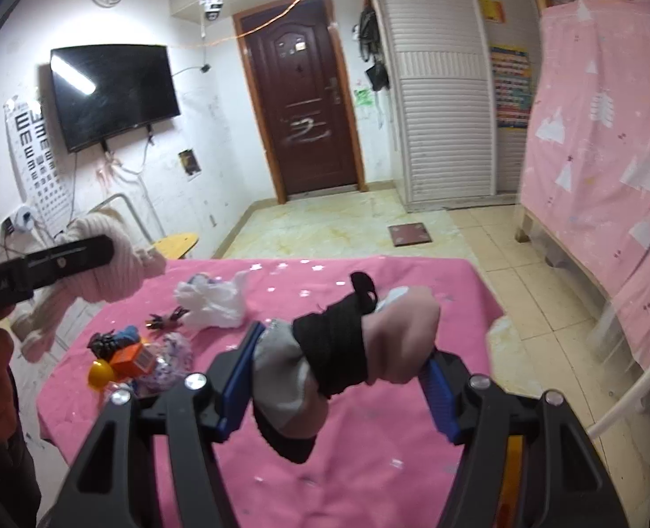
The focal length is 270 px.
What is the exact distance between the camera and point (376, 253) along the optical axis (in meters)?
1.699

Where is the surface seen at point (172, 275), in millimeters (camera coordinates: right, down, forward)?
(-260, 19, 414)

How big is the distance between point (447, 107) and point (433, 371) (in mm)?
2010

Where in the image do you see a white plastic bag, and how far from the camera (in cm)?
(213,301), 28.5 cm

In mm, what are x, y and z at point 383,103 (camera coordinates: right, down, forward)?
(460, -1312, 1915)

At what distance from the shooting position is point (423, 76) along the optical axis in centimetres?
143.6

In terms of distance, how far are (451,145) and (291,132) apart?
4.813 feet

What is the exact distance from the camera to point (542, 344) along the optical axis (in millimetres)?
865

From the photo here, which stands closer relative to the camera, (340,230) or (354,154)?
(340,230)

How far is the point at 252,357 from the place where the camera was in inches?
3.71

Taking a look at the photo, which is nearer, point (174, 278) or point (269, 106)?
point (174, 278)

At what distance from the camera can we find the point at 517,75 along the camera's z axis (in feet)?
4.261

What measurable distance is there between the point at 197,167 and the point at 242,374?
210.8 cm

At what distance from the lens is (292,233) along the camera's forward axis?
2.153 meters

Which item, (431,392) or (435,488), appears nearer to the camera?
(431,392)

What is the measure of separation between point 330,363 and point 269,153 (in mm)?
2653

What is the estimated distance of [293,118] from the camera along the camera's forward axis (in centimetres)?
230.3

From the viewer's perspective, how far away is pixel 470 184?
1.851m
